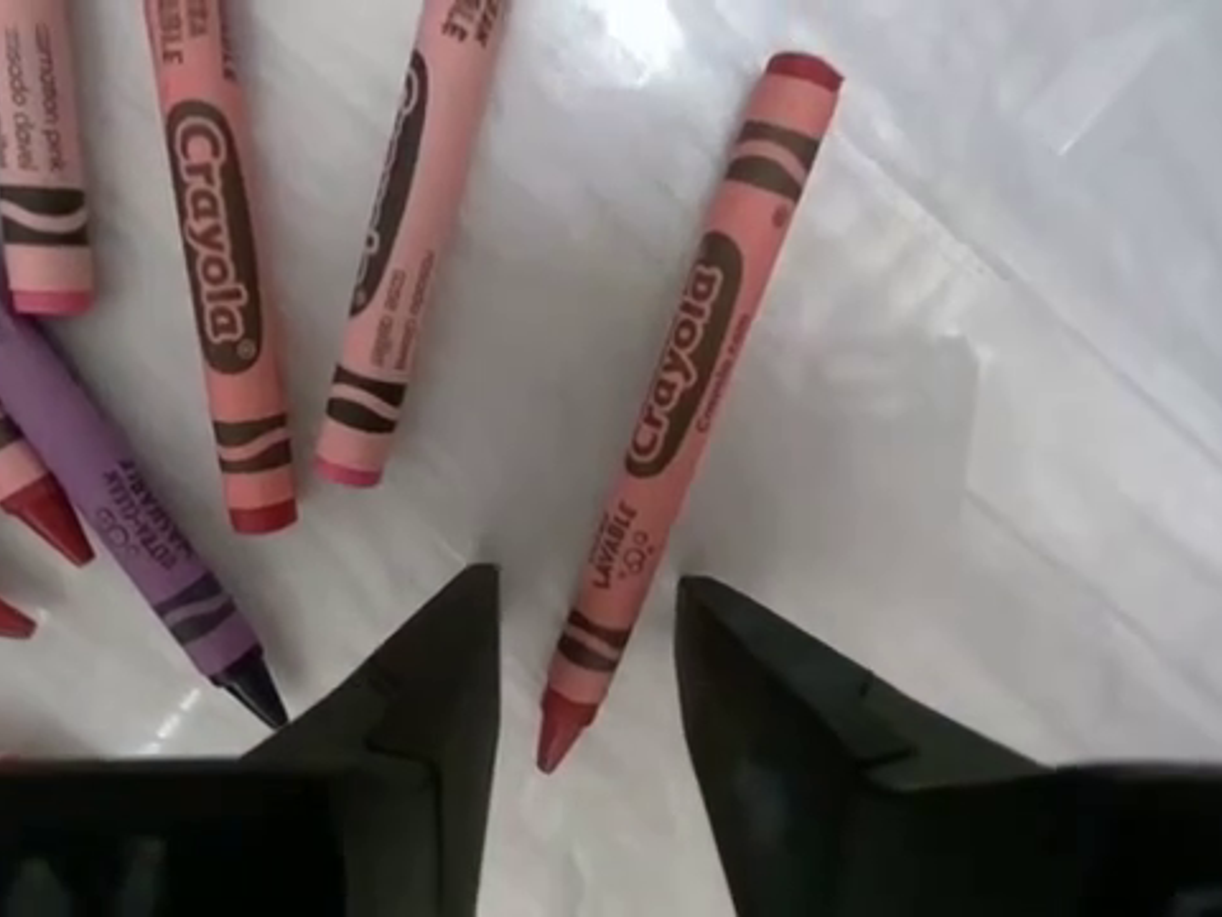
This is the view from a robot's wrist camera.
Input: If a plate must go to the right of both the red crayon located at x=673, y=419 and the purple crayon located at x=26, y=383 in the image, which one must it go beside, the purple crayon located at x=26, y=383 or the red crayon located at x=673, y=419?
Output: the red crayon
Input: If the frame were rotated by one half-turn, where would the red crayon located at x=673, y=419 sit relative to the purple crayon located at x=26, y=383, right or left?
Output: left
